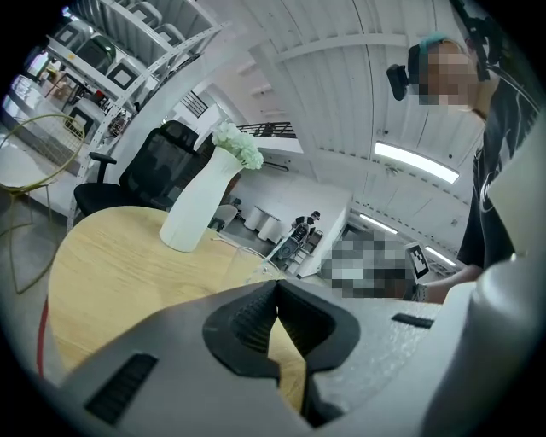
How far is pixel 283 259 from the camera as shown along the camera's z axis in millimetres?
3012

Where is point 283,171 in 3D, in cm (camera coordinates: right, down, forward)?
(32.2, -161.0, 432.8)

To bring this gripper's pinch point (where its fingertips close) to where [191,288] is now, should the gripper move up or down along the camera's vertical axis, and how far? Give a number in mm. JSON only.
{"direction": "down", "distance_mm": 63}

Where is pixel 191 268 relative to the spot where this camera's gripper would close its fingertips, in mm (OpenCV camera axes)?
(-171, 48, 110)

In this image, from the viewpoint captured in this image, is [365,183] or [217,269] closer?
[217,269]

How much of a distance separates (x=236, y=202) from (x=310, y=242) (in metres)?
2.70

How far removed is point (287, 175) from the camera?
14.063 feet

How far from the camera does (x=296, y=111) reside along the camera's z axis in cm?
188.7

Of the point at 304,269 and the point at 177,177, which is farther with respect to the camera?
the point at 304,269

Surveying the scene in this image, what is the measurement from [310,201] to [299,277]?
2133 millimetres

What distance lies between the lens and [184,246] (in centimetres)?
24.6

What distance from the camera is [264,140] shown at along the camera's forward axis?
3.78 m

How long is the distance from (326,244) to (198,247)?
3.62m

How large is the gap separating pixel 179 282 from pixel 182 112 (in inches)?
287.39

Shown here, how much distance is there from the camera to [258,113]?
6451mm

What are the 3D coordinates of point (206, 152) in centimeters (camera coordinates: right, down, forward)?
(-274.2, -261.3, 450.5)

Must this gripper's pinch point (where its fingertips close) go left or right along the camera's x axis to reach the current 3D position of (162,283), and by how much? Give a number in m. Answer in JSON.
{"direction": "left", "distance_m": 0.171}

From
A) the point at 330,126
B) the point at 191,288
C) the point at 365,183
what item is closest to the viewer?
the point at 191,288

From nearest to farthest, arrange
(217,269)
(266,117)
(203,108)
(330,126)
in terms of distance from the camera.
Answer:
(217,269), (330,126), (203,108), (266,117)

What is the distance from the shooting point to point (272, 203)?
162.76 inches

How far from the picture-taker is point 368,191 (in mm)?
2875

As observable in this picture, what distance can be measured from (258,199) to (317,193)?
6.539 feet

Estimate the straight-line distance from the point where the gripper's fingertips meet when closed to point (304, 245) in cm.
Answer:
339.8

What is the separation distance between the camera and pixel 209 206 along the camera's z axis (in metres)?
0.27

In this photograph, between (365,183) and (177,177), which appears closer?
(177,177)

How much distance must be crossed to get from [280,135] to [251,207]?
104.11 inches

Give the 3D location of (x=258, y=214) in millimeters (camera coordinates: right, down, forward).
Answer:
(-499, -87, 4128)
